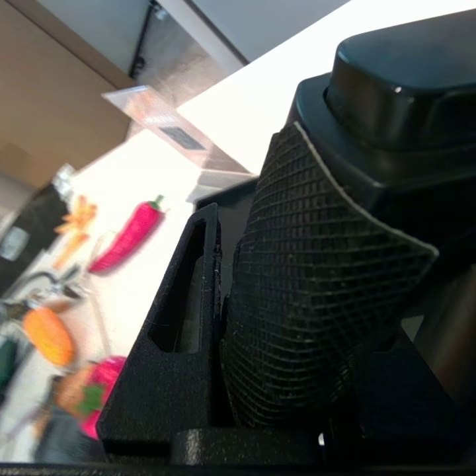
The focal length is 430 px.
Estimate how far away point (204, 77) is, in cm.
253.4
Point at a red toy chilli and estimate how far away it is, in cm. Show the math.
Pixel: (147, 215)
Opposite edges: (102, 272), (162, 196)
Apparent span = √((162 - 102)² + (272 - 196)²) = 97 px
Actual span ≈ 14.1 cm
Depth = focal length × actual span / apparent span = 430 × 14.1 / 97 = 62.5 cm
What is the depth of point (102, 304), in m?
0.59
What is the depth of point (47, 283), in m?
0.74
